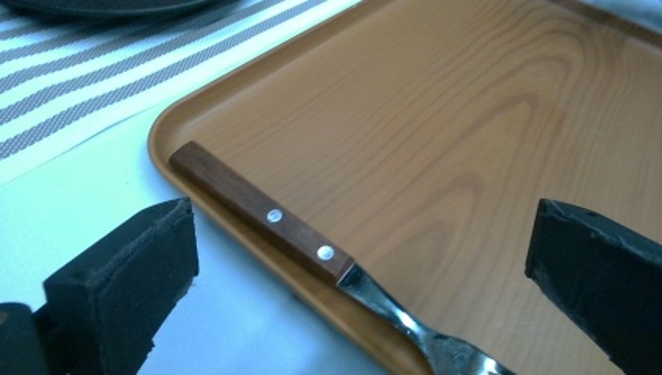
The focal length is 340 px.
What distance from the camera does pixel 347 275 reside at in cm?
13.4

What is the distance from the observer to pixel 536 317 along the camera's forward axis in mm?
145

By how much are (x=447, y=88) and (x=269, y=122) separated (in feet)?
0.407

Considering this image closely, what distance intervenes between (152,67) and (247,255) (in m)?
0.143

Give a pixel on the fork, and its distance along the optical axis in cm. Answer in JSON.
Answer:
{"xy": [344, 271], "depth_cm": 13.4}

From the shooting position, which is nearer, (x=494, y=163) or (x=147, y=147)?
(x=147, y=147)

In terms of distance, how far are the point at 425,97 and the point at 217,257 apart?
16.0cm

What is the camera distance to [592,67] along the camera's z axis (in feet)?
0.883

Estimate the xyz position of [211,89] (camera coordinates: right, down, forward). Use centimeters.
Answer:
(-6.7, -5.5, 18.8)

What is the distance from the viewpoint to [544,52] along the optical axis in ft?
0.898

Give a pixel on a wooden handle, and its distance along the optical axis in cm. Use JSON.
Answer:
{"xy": [261, 213], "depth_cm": 14.4}

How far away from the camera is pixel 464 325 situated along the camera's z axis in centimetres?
13.9

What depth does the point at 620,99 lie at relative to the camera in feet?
0.818

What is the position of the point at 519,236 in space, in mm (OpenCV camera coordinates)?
(93, 24, 167)

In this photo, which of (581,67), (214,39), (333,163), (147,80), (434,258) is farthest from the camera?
(581,67)

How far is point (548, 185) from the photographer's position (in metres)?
0.190

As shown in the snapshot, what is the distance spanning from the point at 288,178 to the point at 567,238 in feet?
0.399

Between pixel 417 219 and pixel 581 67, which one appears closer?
pixel 417 219

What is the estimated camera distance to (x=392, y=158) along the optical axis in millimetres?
187
